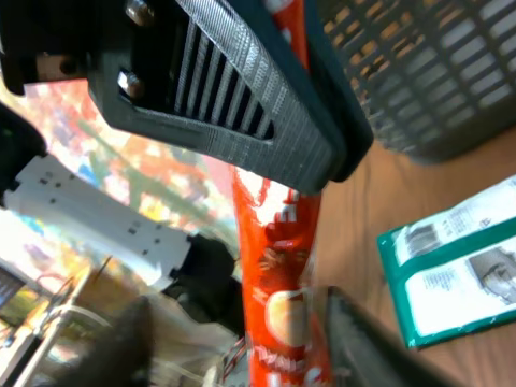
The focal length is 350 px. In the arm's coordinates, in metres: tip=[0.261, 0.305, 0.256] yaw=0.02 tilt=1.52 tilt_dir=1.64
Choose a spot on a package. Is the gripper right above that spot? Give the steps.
Package: pixel (481, 270)
Where the gripper would land: (262, 343)
Error right in the image ≈ 0.065 m
Error up in the image ≈ 0.166 m
Image right, in the arm's axes = (cos(yaw), sin(yaw)) = (cos(0.02), sin(0.02)) = (1.000, 0.020)
Image up, in the arm's axes = (-sin(yaw), cos(yaw)) = (-0.020, 1.000)
Move = error right · image right + error up · image up = 0.065 · (1.000, 0.020) + 0.166 · (-0.020, 1.000) = (0.062, 0.167) m
Target = tip + move = (0.261, 0.305) + (0.062, 0.167) = (0.323, 0.472) m
Distance to move = √(0.062² + 0.167²) = 0.178 m
Lined up (within 0.02 m)? 0.178 ≥ 0.02, so no
